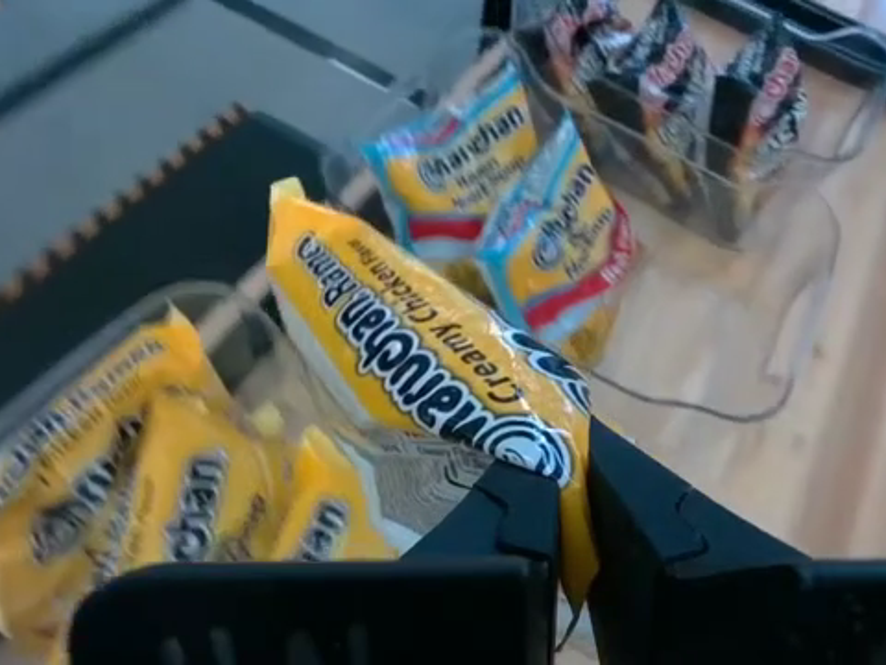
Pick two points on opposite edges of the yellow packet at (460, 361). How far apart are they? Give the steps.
Physical size ~ 2.5 cm
Opposite edges: (402, 431), (497, 318)
Size in pixels = sqrt((497 - 402)**2 + (431 - 318)**2) = 148 px
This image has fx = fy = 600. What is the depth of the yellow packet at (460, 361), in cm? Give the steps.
Depth = focal length * physical size / size in pixels = 600 * 2.5 / 148 = 10.1 cm
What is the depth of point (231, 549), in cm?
21.9
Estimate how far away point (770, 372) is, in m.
0.41
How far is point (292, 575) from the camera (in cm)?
3.5
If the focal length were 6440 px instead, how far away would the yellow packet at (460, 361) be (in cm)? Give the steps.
Depth = focal length * physical size / size in pixels = 6440 * 2.5 / 148 = 108.8 cm
